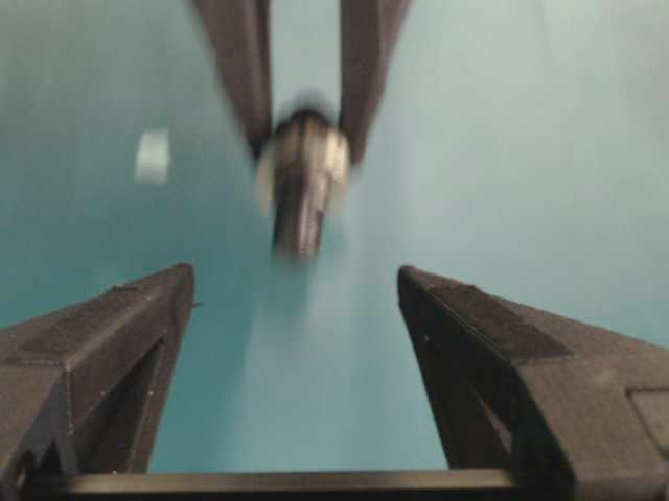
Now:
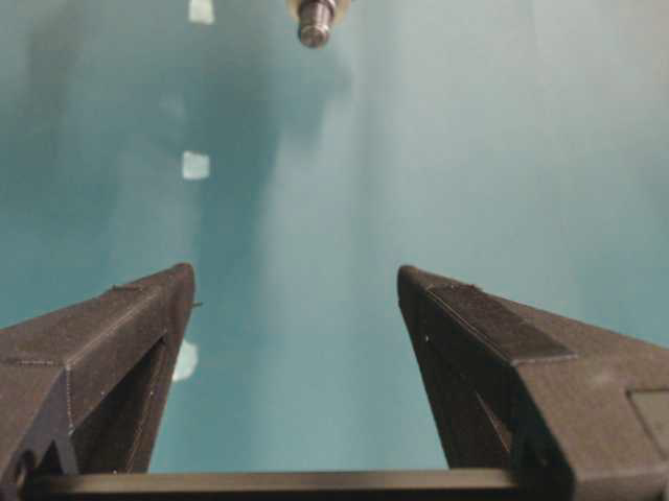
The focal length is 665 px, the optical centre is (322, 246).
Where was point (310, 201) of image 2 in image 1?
[288, 422]
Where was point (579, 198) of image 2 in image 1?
hidden
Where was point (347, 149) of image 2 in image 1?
[338, 342]
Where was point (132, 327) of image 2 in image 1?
on the gripper
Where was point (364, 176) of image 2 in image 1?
[361, 381]
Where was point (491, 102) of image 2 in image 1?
[527, 265]
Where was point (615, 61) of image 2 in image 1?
out of view
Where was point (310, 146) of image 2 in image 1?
[288, 339]
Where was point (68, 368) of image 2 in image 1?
on the gripper
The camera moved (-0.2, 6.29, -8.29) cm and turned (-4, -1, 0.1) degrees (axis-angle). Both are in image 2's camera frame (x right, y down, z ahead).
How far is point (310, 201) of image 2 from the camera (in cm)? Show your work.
Same point in image 1: (288, 422)
Lens distortion: small
With the camera's turn undone = (288, 422) rotated by (4, 1, -0.1) degrees = (300, 373)
Disparity in y = 373 - 201 = 172 px
Pixels from centre = 373 - 246 = 127 px
Depth = (focal length * move down - pixels from centre * move ahead) / disparity = (665 * 6.29 - 127 * (-8.29)) / 172 = (4182.85 - (-1052.83)) / 172 = 5235.68 / 172 = 30.4 cm
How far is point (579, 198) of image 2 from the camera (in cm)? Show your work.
Same point in image 1: hidden, so can't triangulate
Estimated depth ≈ 33.9 cm
